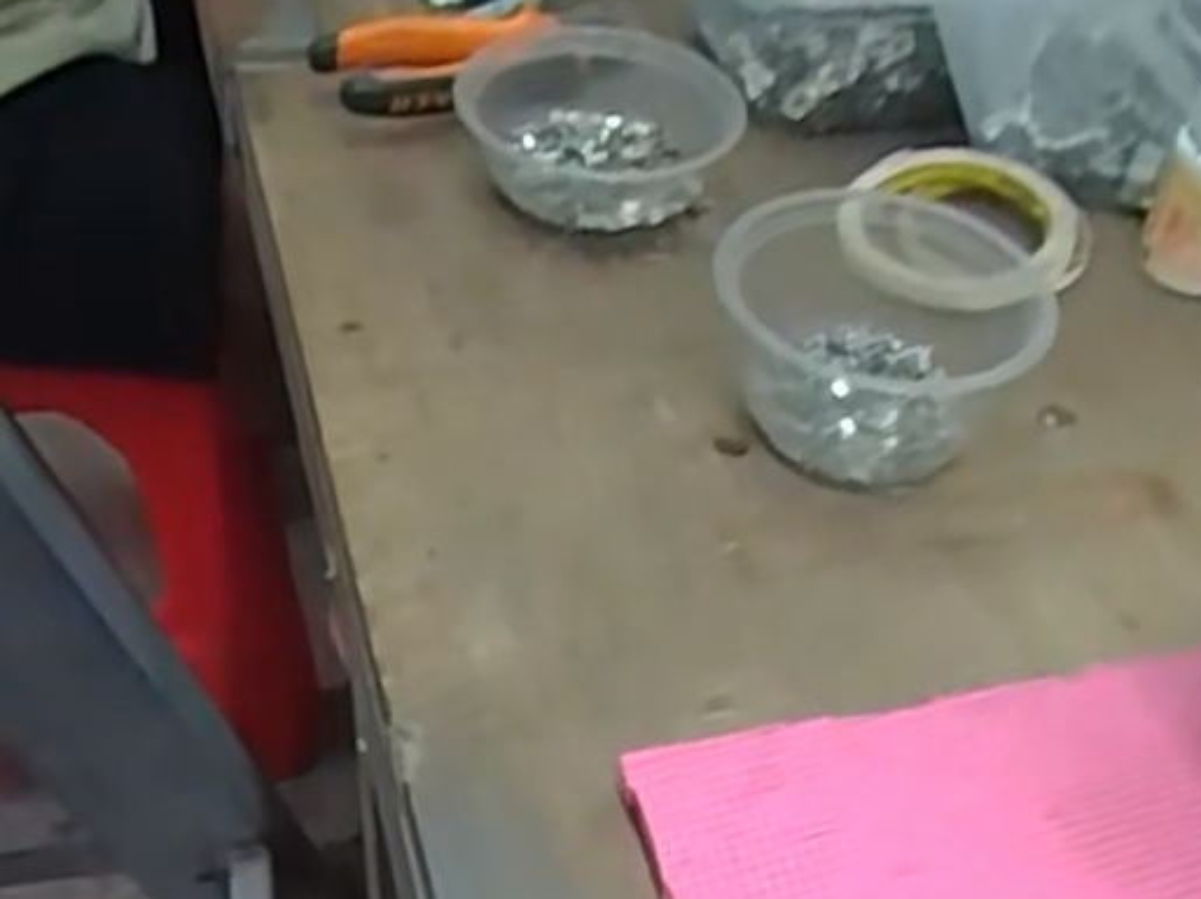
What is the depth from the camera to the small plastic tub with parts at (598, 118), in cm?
65.8
